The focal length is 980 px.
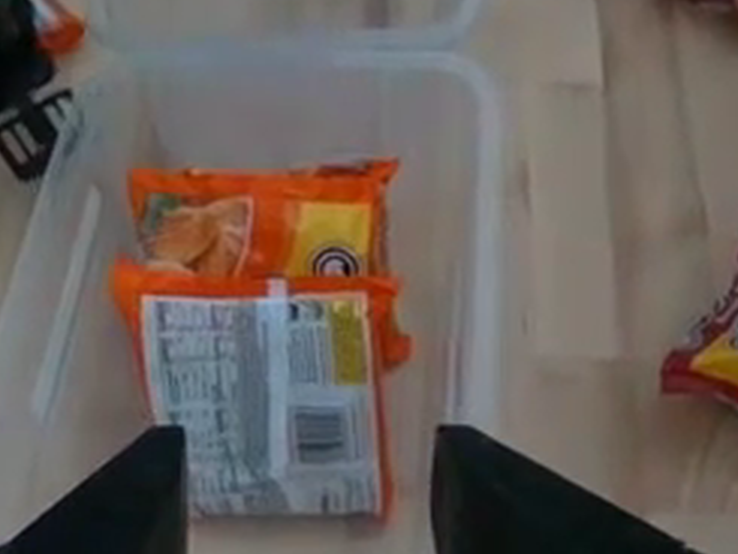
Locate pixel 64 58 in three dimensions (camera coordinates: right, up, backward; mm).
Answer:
(-210, 150, -654)

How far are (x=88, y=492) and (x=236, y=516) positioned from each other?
0.407 metres

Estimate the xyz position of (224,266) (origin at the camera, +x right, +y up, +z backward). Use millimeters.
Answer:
(-67, 5, -436)

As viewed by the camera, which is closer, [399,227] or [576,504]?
[576,504]

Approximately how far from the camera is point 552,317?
534 millimetres

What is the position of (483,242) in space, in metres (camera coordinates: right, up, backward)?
(0.042, 0.013, -0.388)

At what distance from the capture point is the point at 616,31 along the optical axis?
646mm

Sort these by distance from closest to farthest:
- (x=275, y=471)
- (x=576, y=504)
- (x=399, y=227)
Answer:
(x=576, y=504) → (x=275, y=471) → (x=399, y=227)

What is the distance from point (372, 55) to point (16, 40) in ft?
0.599

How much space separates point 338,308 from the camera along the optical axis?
411 mm

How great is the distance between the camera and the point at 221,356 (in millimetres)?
416

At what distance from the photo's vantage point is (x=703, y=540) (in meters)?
0.467

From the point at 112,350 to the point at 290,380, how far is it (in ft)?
0.263

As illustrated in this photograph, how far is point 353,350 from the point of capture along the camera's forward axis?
0.415m

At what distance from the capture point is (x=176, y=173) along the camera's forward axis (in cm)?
45.2

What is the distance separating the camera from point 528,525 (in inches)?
3.22

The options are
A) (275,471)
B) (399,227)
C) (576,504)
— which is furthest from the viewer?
(399,227)

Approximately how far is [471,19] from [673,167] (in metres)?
0.192

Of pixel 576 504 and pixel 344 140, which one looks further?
pixel 344 140

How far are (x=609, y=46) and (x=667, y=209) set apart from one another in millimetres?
128

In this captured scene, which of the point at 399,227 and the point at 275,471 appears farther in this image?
the point at 399,227

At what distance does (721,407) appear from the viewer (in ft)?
1.650

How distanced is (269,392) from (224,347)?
2.9 cm
